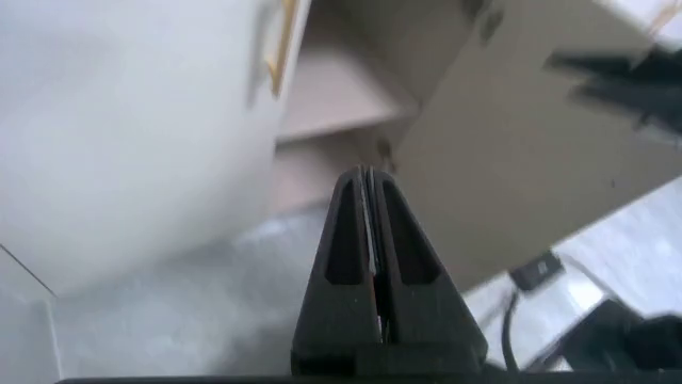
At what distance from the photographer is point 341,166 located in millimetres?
969

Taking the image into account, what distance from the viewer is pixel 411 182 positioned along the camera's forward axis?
2.972ft

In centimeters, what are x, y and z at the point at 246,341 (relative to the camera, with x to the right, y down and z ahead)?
(-21.4, 33.1, 79.2)

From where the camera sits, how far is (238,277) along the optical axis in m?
0.83

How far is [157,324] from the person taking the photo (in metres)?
0.73

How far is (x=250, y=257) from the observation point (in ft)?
2.84

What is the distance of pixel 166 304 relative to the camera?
2.449ft

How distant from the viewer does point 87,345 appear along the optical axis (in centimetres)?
66.3

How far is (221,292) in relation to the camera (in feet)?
2.63

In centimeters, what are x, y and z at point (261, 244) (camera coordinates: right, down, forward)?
(-20.1, 12.3, 89.0)

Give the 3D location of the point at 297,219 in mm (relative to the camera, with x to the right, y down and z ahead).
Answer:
(-116, 62, 956)

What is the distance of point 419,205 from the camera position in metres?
0.91
